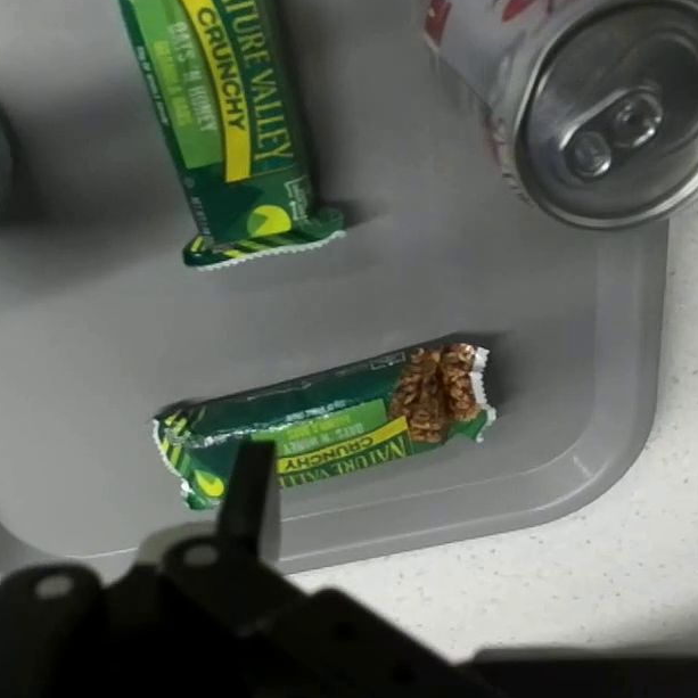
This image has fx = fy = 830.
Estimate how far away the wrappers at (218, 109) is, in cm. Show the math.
Actual span: about 4.2 cm
Opposite edges: (161, 124), (295, 89)
Apparent span = sqrt((295 - 161)^2 + (124 - 89)^2) = 138 px
Distance from the camera = focal length * actual span / apparent span = 830 * 4.2 / 138 = 25.3 cm
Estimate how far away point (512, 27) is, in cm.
18.7
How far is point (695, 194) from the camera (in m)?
0.193
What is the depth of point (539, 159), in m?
0.185
